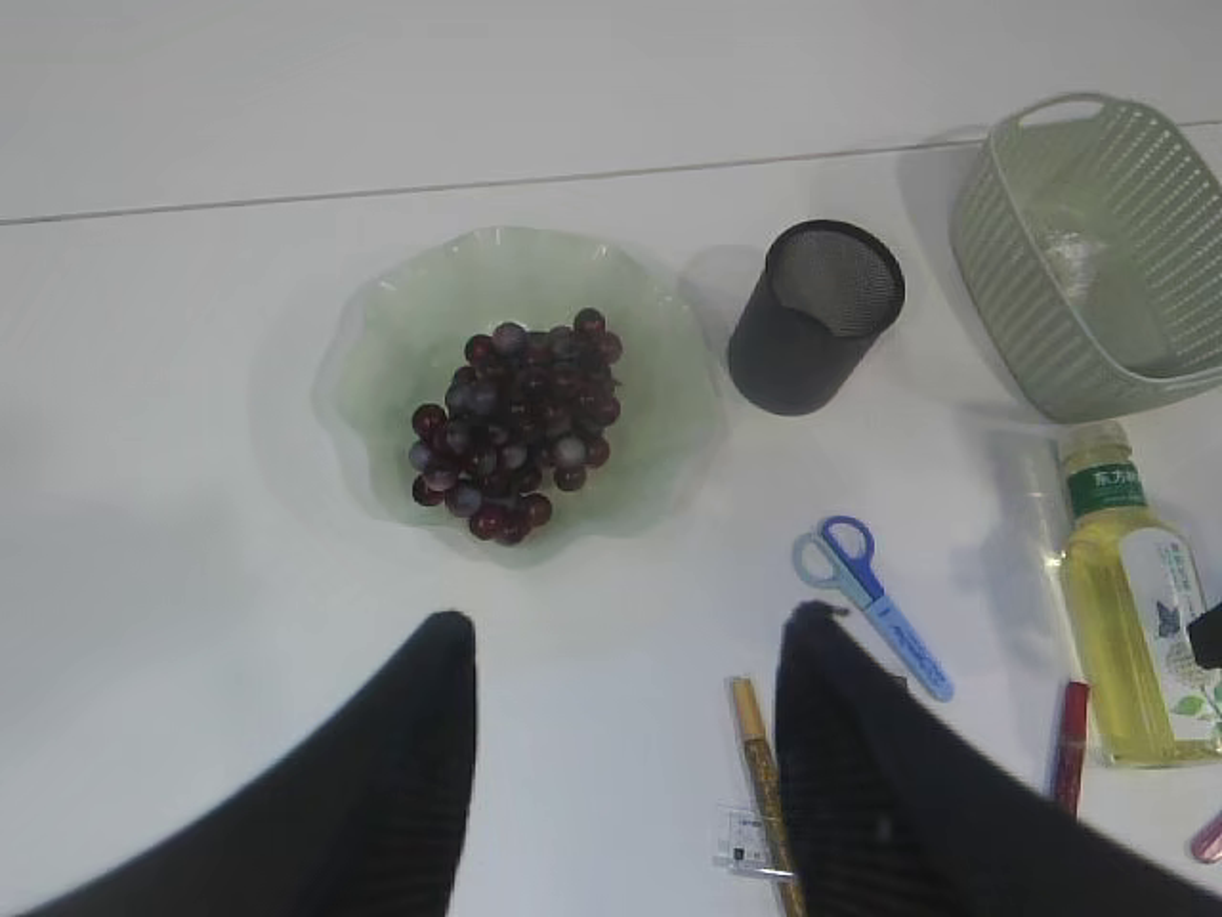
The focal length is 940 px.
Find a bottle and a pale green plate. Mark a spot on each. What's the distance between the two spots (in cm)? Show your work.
Bottle: at (1131, 581), depth ≈ 54.2 cm
Pale green plate: at (455, 291), depth ≈ 59.1 cm
Difference in the image plane ≈ 43.3 cm
Depth difference = 59.1 - 54.2 = 4.9 cm
Straight-line distance = √(difference in the image plane² + depth difference²) = √(43.3² + 4.9²) = 43.6 cm
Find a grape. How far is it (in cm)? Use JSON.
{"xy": [430, 415], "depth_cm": 49.6}
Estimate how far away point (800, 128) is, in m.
0.73
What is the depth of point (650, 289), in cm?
59.2
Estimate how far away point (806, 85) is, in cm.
75.2
